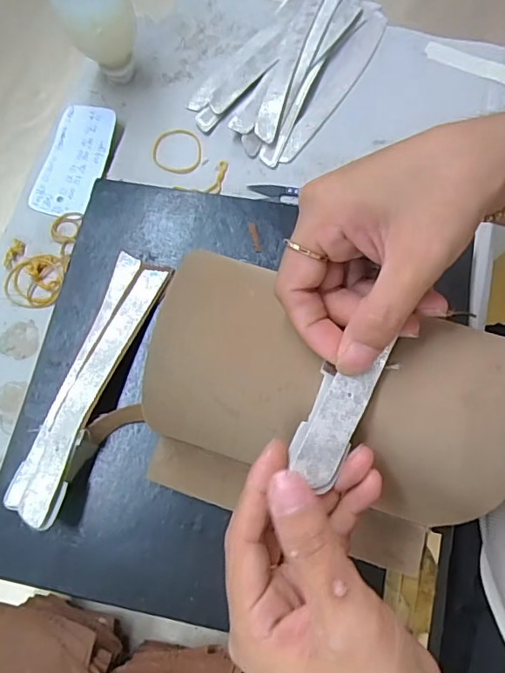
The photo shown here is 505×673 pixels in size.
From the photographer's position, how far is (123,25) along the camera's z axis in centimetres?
39.6

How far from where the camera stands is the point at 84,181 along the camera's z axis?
429mm

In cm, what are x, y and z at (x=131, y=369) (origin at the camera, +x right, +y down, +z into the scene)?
(-8.8, 2.4, 36.3)

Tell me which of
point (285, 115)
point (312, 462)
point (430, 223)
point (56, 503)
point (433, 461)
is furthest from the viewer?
point (285, 115)

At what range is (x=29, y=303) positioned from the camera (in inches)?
15.67

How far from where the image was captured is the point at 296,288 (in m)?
0.21

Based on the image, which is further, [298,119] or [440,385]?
[298,119]

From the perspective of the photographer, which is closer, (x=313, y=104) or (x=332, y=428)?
(x=332, y=428)

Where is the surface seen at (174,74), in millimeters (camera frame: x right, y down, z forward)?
(-72, -241, 462)

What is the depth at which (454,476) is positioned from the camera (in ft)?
0.79

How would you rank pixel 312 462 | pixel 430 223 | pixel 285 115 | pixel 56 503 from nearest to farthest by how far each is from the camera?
1. pixel 430 223
2. pixel 312 462
3. pixel 56 503
4. pixel 285 115

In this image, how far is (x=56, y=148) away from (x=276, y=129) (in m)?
0.19

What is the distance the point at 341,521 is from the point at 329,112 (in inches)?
14.10

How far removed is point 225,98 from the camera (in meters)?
0.44

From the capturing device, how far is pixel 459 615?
1.157 feet

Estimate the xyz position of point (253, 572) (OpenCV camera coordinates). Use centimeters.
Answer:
(0.1, 9.2, 19.6)

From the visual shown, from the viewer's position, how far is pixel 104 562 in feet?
1.08

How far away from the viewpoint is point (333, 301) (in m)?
0.23

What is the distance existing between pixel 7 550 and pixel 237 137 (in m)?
0.36

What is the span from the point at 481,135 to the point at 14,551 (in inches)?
14.13

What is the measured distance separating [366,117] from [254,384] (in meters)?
0.32

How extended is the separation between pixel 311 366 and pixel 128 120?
1.072 feet

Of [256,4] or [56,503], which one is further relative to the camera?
[256,4]
